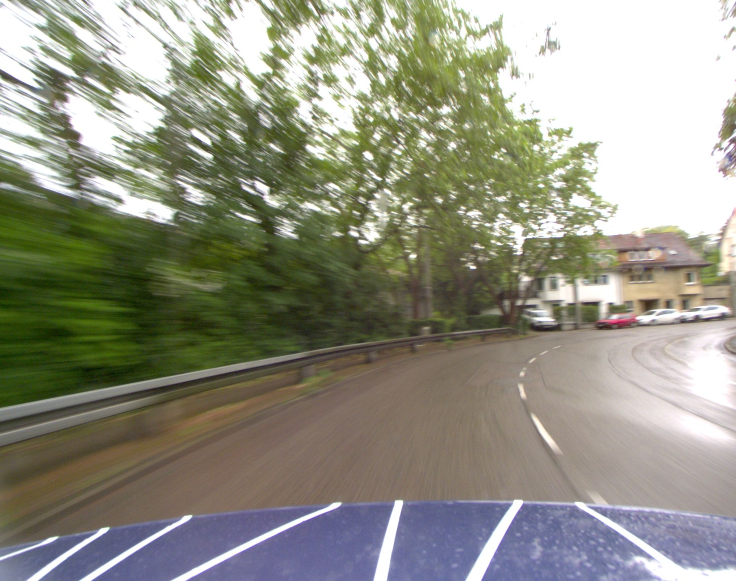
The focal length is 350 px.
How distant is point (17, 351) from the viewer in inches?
205

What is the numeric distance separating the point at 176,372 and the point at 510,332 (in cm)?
2195

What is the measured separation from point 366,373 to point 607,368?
8082 mm

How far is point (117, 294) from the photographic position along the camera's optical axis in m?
6.80

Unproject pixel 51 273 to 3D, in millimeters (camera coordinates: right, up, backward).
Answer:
(-4750, 223, -5888)

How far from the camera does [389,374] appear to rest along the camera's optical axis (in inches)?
424

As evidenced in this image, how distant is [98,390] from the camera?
6.60 metres

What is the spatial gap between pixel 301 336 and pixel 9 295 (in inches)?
333

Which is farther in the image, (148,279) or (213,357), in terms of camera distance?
(213,357)

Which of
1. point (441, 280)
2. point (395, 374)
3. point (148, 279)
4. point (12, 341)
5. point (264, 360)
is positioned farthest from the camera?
point (441, 280)

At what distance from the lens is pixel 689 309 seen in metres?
34.7

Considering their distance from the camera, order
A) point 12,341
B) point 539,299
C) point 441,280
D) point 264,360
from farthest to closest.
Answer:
point 539,299 > point 441,280 > point 264,360 > point 12,341

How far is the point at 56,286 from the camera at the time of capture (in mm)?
5877

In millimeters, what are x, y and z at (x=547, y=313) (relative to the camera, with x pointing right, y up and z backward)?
(17906, -2335, -33457)

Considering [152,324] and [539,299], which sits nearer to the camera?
[152,324]

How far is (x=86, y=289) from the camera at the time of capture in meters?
6.21

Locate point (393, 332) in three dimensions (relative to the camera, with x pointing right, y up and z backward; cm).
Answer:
(135, -216, -1762)

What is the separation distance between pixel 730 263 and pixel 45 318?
198ft

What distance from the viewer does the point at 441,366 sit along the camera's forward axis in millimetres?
12667

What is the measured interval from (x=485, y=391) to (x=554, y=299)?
108 feet

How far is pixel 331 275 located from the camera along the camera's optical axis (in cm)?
1095

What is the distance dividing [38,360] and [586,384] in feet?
37.1
